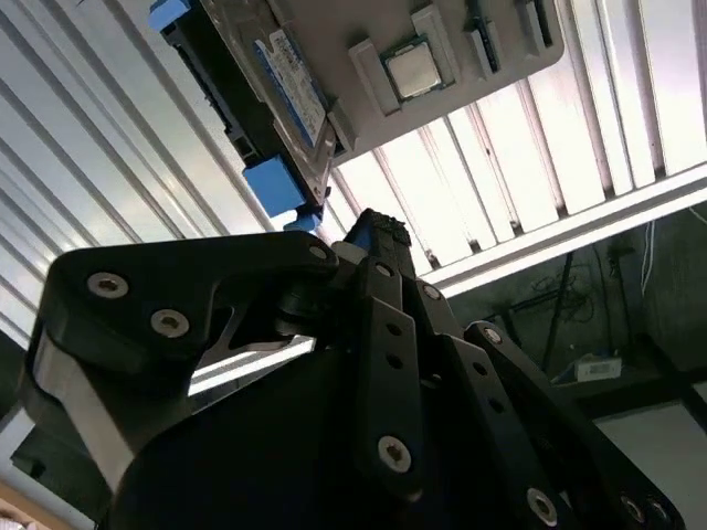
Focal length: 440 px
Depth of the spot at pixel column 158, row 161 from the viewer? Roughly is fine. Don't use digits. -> Thirty-seven centimetres.
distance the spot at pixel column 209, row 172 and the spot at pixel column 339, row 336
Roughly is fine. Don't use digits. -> Thirty-one centimetres.
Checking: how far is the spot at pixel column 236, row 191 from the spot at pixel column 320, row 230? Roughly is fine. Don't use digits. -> Eight centimetres.
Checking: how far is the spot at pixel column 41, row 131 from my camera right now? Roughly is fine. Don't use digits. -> Thirty-six centimetres.
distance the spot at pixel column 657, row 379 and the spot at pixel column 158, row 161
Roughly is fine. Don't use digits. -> One hundred eighty-nine centimetres.
